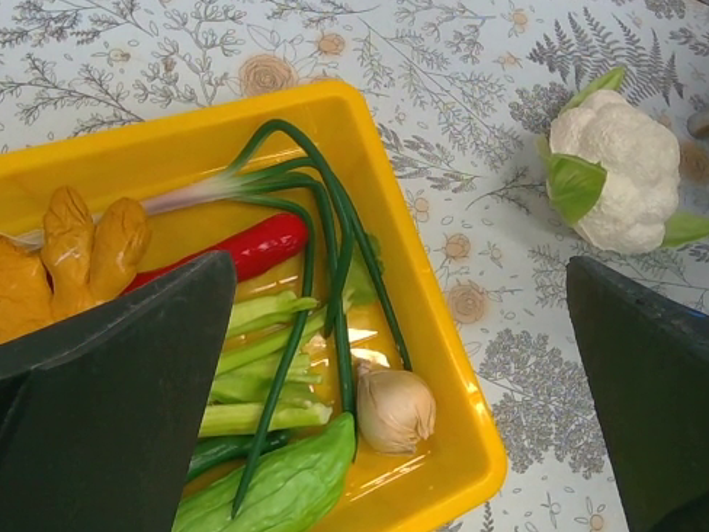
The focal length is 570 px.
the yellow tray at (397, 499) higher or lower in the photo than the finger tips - lower
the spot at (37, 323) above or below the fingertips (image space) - below
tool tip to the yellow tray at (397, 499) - 8 inches
